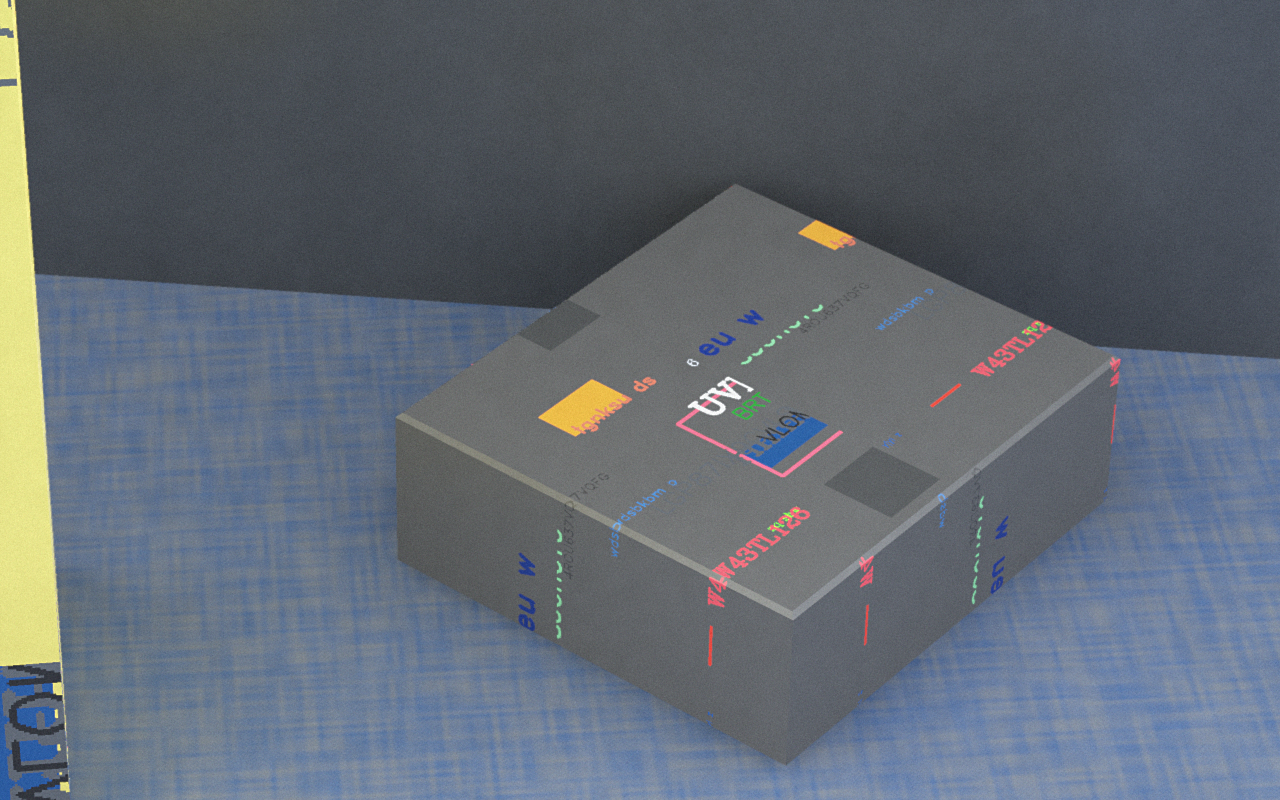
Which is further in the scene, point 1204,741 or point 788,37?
point 788,37

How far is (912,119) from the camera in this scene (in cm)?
74.5

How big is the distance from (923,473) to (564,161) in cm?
10.1

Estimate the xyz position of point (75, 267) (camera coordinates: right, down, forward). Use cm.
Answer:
(-9.7, -2.3, 77.8)

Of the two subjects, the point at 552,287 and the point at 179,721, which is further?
the point at 552,287

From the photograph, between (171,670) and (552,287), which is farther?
(552,287)

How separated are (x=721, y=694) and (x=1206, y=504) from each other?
100mm

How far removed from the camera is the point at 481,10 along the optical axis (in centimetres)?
74.0

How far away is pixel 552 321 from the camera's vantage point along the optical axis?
0.720m

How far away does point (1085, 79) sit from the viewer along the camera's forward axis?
0.738m

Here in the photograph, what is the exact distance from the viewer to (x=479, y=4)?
740 millimetres

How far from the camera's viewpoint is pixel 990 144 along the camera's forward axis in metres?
0.747

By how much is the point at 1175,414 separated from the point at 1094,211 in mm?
36

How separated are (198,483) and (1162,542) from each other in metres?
0.156

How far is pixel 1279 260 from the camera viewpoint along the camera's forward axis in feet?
2.477

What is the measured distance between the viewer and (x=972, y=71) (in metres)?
0.739

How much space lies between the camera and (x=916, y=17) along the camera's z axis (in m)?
0.734

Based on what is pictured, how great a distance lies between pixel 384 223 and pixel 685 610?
0.120m

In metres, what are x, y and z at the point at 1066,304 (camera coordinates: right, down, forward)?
(0.072, -0.016, 0.764)

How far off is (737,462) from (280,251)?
0.383ft

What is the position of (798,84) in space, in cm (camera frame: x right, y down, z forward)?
(2.6, -5.2, 74.3)
